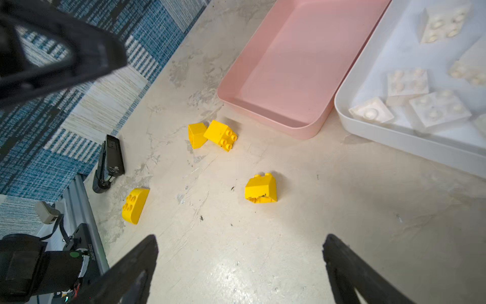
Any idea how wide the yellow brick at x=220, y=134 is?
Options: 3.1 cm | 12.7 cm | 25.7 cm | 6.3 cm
3.1 cm
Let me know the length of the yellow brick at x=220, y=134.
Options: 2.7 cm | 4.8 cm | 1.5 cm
4.8 cm
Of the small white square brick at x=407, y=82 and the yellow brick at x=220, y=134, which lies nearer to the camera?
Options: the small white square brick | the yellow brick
the small white square brick
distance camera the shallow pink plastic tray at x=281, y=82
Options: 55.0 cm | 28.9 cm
28.9 cm
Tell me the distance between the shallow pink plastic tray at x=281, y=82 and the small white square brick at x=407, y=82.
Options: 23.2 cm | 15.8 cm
15.8 cm
